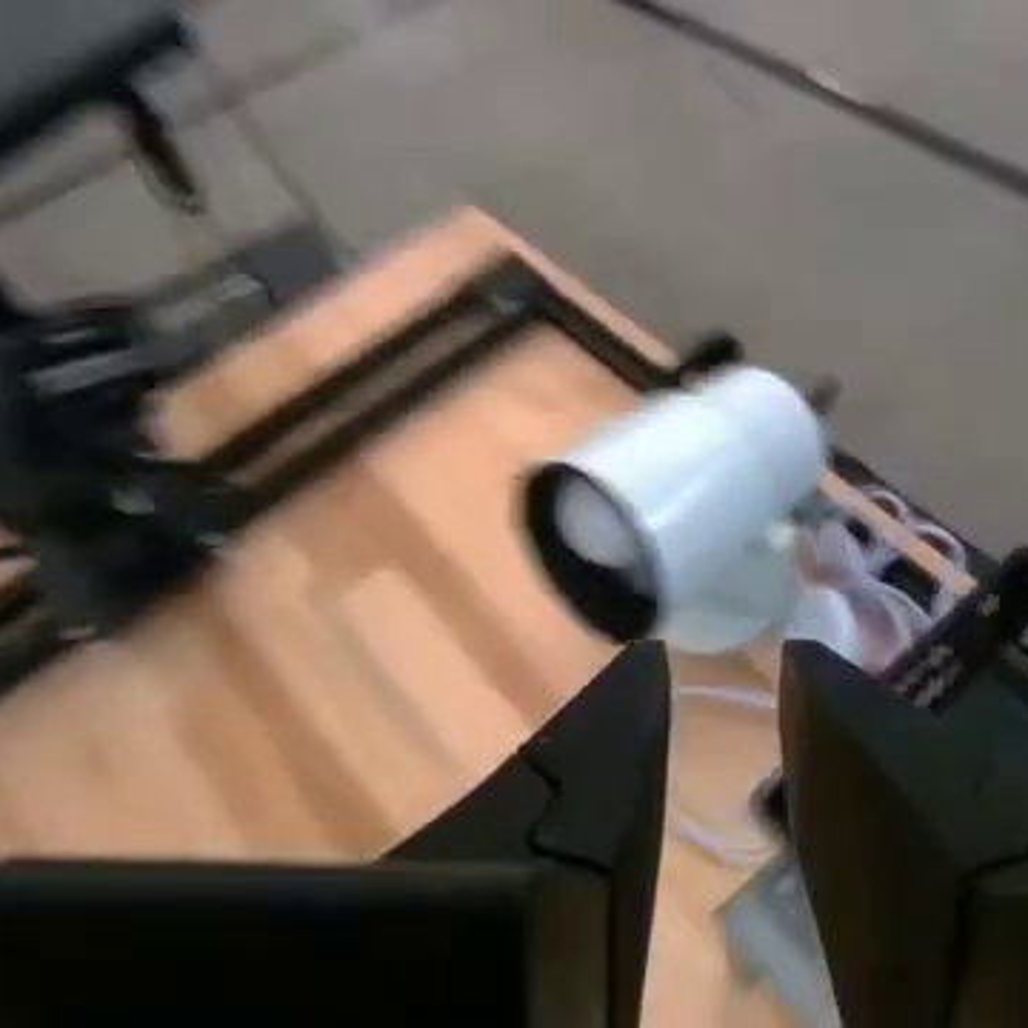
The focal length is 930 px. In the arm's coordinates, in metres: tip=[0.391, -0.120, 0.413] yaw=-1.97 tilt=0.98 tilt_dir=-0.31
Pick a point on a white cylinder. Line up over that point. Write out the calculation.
White cylinder: pixel (678, 515)
Spot straight below the gripper: below the image
Error right in the image ~ -0.026 m
Error up in the image ~ 0.211 m
Image right, in the arm's axes = (cos(yaw), sin(yaw)) = (cos(-1.97), sin(-1.97)) = (-0.389, -0.921)
Image up, in the arm's axes = (-sin(yaw), cos(yaw)) = (0.921, -0.389)
Move = error right * image right + error up * image up = -0.026 * (-0.389, -0.921) + 0.211 * (0.921, -0.389) = (0.204, -0.058) m
New position = tip + move = (0.391, -0.120) + (0.204, -0.058) = (0.595, -0.178) m
Length of the move = sqrt(0.204**2 + (-0.058)**2) = 0.212 m
Lined up before the move (within 0.02 m)? 0.212 >= 0.02, so no
